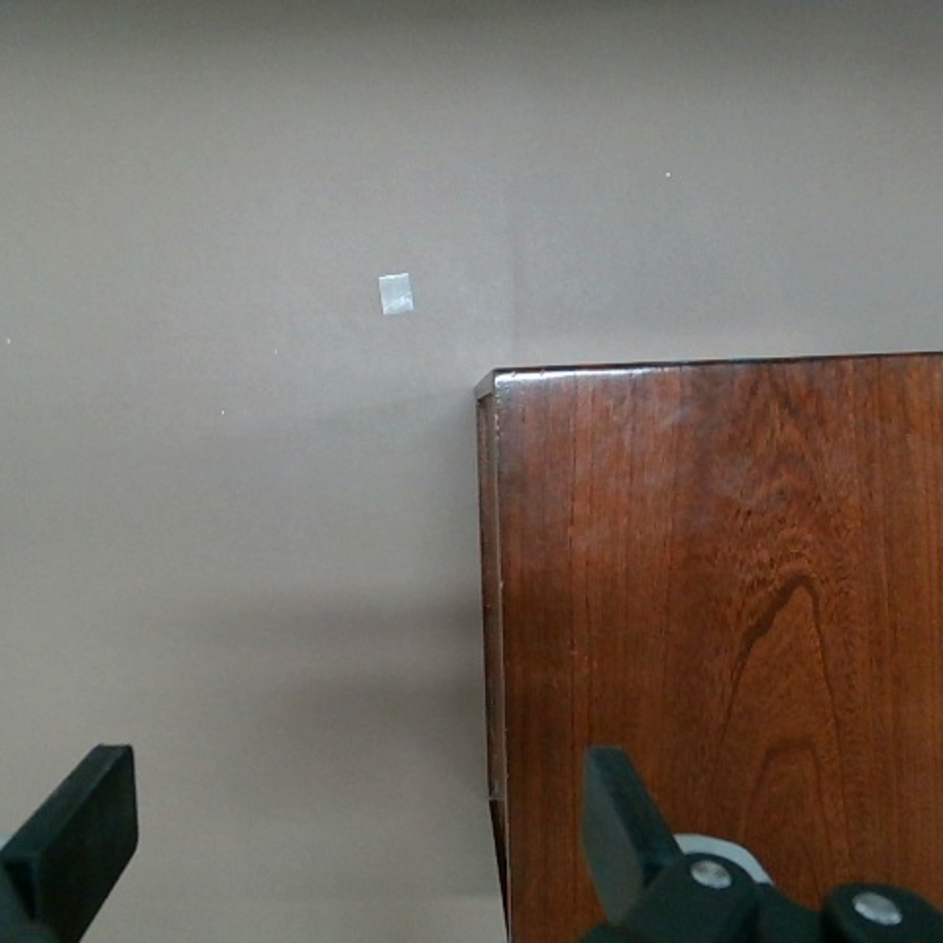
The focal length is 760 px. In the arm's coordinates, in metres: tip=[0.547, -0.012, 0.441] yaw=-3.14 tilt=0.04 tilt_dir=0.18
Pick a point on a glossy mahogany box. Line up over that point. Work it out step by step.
Glossy mahogany box: pixel (739, 549)
Going straight down, the gripper lands at: (419, 503)
Gap right in the picture ≈ 0.173 m
Gap up in the picture ≈ 0.002 m
Picture right, in the arm's axes = (cos(yaw), sin(yaw)) = (cos(-3.14), sin(-3.14)) = (-1.000, -0.002)
Picture up, in the arm's axes = (-sin(yaw), cos(yaw)) = (0.002, -1.000)
Move = gap right · picture right + gap up · picture up = 0.173 · (-1.000, -0.002) + 0.002 · (0.002, -1.000) = (-0.173, -0.002) m
Target = tip + move = (0.547, -0.012) + (-0.173, -0.002) = (0.374, -0.014) m
Distance to move = √((-0.173)² + (-0.002)²) = 0.173 m
Lined up already (within 0.02 m)? 0.173 ≥ 0.02, so no
